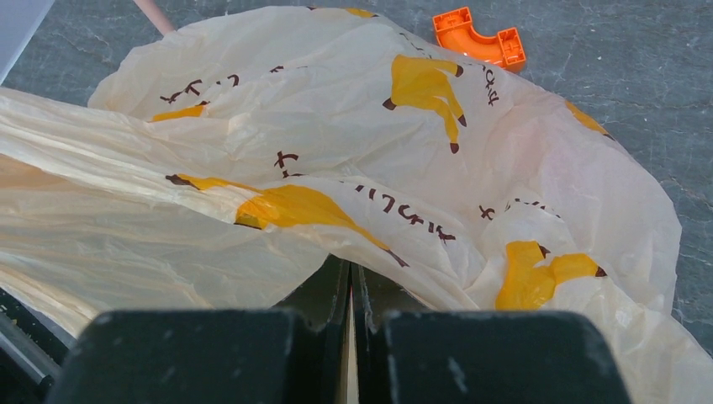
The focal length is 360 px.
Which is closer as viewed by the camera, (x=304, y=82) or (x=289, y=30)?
(x=304, y=82)

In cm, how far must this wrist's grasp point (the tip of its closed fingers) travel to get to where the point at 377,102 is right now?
6.2

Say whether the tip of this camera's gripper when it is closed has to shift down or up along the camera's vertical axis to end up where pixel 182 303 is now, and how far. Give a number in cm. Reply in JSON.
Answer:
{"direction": "down", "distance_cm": 2.1}

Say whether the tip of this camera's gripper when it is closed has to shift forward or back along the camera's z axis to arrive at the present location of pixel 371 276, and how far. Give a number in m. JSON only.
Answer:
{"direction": "back", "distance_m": 0.050}

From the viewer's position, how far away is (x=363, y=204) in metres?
0.123

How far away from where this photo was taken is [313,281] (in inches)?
3.81

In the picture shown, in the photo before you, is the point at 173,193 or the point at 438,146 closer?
the point at 173,193

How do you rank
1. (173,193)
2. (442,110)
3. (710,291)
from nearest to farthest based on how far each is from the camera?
(173,193) < (442,110) < (710,291)

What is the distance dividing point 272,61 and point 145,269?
0.103 m

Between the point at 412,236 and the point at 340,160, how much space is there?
0.043m

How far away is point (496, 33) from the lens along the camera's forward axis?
12.76 inches

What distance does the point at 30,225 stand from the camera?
121 mm

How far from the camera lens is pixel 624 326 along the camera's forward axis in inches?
5.15

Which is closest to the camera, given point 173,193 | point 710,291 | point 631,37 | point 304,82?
point 173,193

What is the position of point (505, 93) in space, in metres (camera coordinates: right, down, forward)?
(0.088, -0.064, 0.210)

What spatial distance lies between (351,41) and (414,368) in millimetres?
167

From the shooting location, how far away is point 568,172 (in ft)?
0.582

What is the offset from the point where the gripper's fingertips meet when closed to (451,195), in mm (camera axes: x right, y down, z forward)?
(46, -21, 19)

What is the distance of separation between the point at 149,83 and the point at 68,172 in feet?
0.245

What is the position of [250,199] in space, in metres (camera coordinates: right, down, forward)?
(-0.028, -0.001, 0.097)

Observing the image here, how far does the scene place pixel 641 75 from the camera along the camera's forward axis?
29.4 centimetres

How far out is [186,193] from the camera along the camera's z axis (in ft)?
0.316

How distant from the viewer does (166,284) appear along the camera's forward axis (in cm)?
13.6

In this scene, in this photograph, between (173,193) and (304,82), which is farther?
(304,82)

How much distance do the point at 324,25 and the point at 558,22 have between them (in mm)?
246

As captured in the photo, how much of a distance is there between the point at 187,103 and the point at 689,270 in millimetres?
349

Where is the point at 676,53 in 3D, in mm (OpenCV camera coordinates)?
(260, -121, 291)
